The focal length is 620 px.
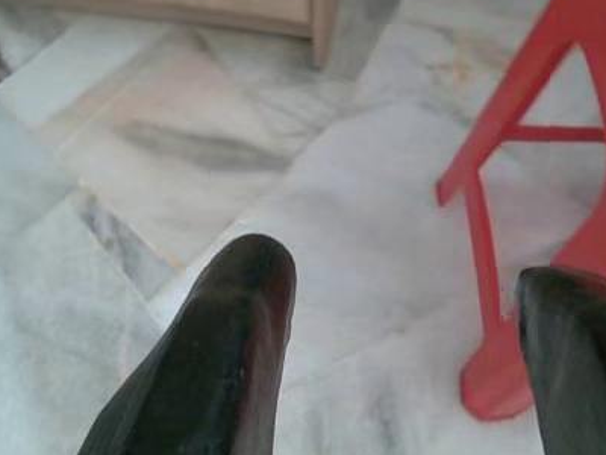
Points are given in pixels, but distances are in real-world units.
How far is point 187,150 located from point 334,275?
0.931 feet

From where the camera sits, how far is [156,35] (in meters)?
1.00

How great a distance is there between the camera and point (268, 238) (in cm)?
10.2

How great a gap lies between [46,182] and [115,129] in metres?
0.12

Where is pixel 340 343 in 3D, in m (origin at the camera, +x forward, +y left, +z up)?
(0.762, -0.046, -0.144)

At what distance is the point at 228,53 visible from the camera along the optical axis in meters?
0.98

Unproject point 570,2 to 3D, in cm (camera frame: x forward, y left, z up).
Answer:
(49.1, -21.9, 18.5)

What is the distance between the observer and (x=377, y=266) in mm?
810

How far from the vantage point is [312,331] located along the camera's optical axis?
0.77 meters

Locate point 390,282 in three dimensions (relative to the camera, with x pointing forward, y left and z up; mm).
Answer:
(798, -113, -72)

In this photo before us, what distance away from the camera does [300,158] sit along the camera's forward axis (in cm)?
89.2

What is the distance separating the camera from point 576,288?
0.08 m

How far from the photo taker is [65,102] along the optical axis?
0.95 m

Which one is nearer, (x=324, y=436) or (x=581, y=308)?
(x=581, y=308)

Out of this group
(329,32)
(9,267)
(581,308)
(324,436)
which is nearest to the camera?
(581,308)

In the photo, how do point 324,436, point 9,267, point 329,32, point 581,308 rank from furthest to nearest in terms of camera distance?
point 329,32, point 9,267, point 324,436, point 581,308

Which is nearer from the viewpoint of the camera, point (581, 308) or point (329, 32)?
point (581, 308)

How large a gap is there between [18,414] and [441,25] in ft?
2.72

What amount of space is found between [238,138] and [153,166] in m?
0.12

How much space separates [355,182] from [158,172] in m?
0.28

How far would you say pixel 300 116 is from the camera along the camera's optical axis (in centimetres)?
92.6

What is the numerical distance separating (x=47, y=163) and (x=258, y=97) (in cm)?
31.2

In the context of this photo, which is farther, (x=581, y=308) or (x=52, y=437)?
(x=52, y=437)
